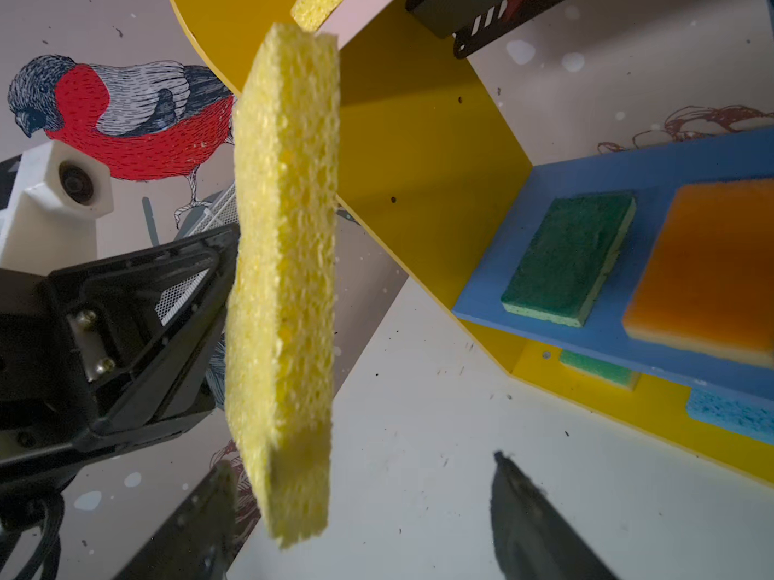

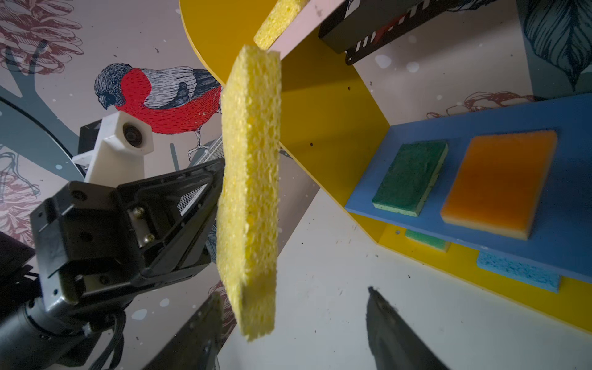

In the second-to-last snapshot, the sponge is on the right.
